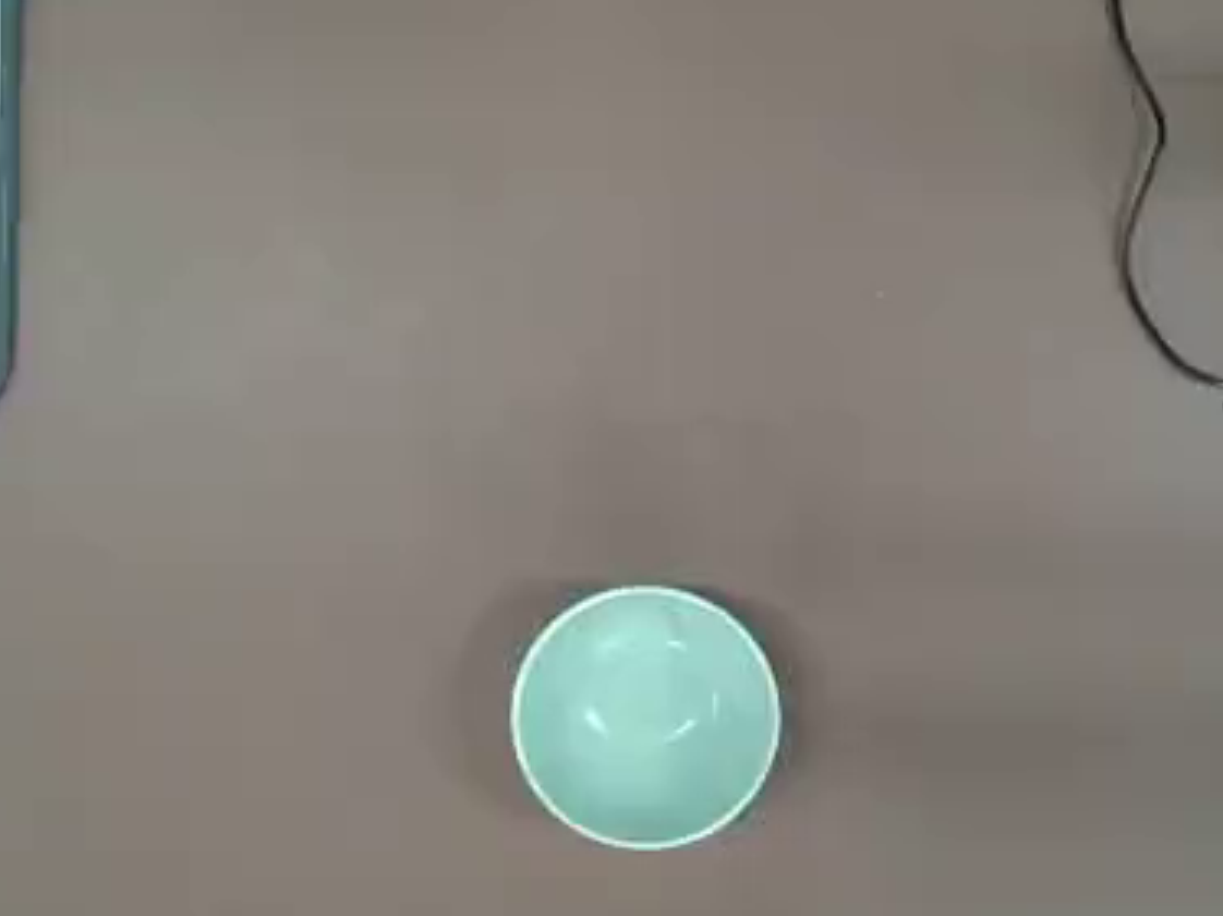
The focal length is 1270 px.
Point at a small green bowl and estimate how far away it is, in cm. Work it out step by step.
Position in the image: (649, 711)
Edge pixels: (511, 718), (783, 718)
Apparent size = 783 - 511 = 272 px
Real size: about 12.8 cm
Distance = focal length * real size / apparent size = 1270 * 12.8 / 272 = 59.8 cm
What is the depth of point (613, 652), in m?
0.611
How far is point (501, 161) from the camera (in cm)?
60.2
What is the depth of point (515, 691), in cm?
62.8
